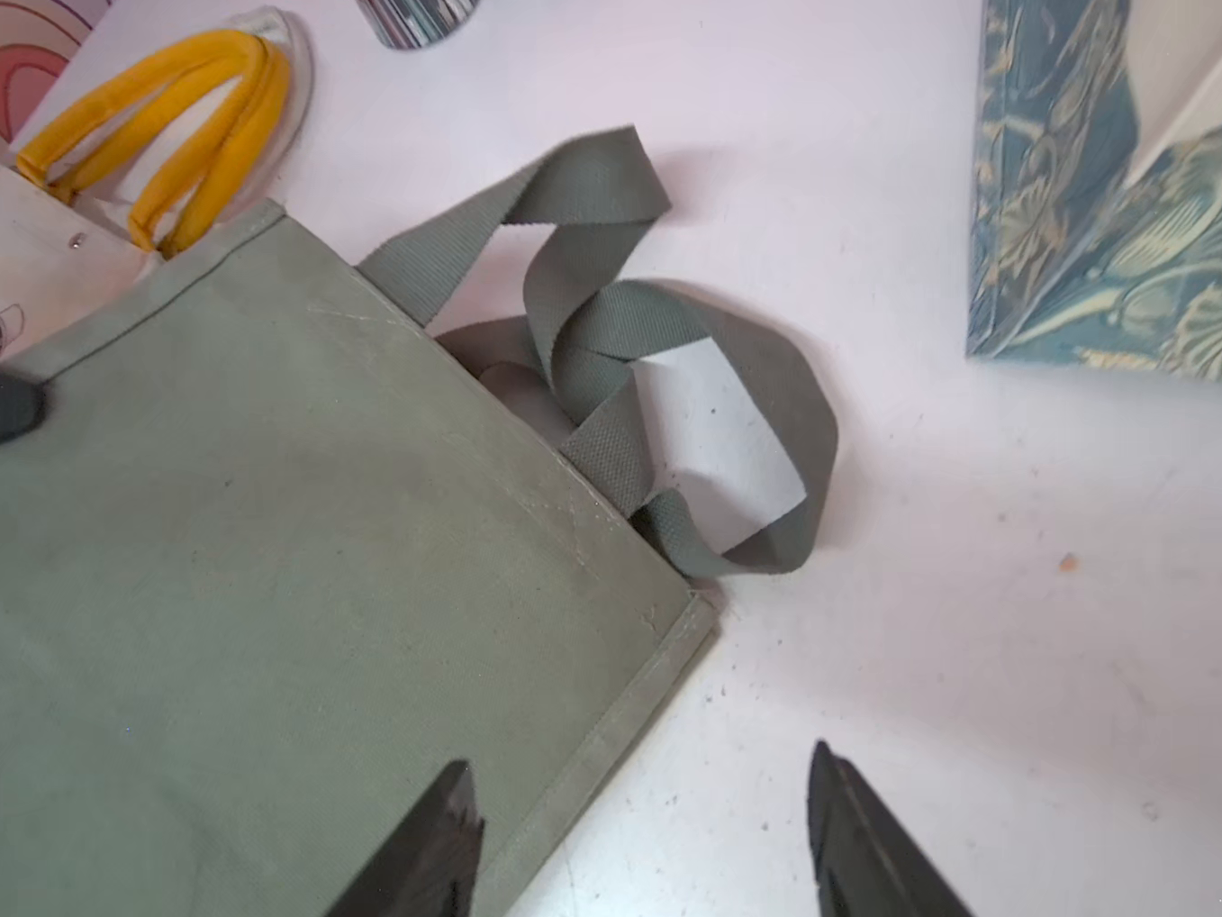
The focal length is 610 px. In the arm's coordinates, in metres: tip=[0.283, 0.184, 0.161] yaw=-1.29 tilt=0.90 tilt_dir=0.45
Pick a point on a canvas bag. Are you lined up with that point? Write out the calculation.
Canvas bag: at (173, 631)
Where the gripper would land if it went straight down: (738, 762)
Error right in the picture ≈ -0.180 m
Error up in the picture ≈ 0.036 m
Picture right, in the arm's axes = (cos(yaw), sin(yaw)) = (cos(-1.29), sin(-1.29)) = (0.277, -0.961)
Picture up, in the arm's axes = (-sin(yaw), cos(yaw)) = (0.961, 0.277)
Move = error right × picture right + error up × picture up = -0.180 × (0.277, -0.961) + 0.036 × (0.961, 0.277) = (-0.015, 0.183) m
New position = tip + move = (0.283, 0.184) + (-0.015, 0.183) = (0.268, 0.367) m
Length of the move = √((-0.015)² + 0.183²) = 0.184 m
Lined up (within 0.02 m)? 0.184 ≥ 0.02, so no
